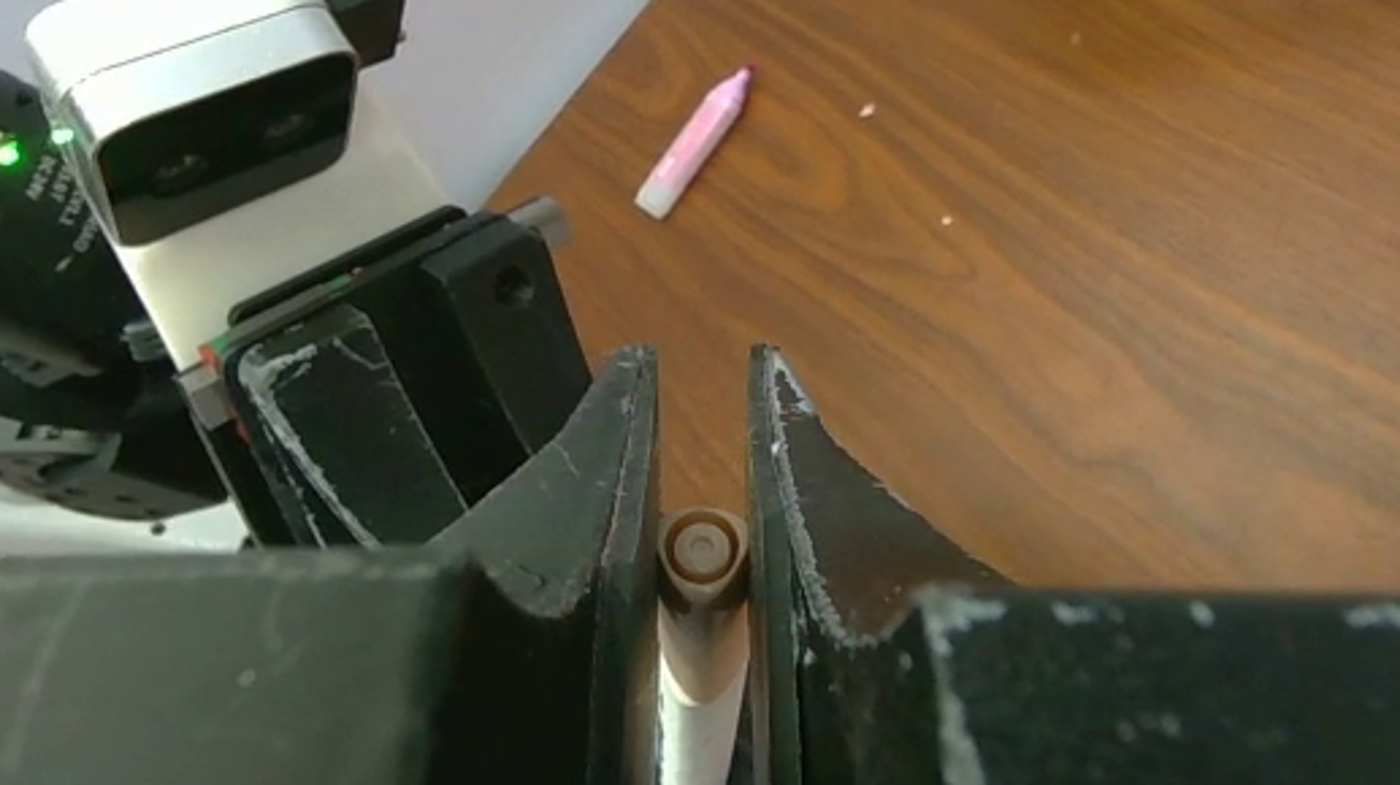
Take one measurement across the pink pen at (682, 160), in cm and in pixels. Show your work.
Actual span ≈ 9.9 cm
Edge pixels: (646, 211), (749, 68)
Span in pixels = √((749 - 646)² + (211 - 68)²) = 176 px
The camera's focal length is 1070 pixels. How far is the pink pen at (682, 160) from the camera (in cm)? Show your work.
Distance = focal length · actual span / span in pixels = 1070 · 9.9 / 176 = 60.2 cm
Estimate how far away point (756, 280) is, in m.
0.54
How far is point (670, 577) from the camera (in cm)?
11.9
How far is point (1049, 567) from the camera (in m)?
0.39
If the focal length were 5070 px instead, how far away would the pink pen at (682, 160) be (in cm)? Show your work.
Distance = focal length · actual span / span in pixels = 5070 · 9.9 / 176 = 285.2 cm
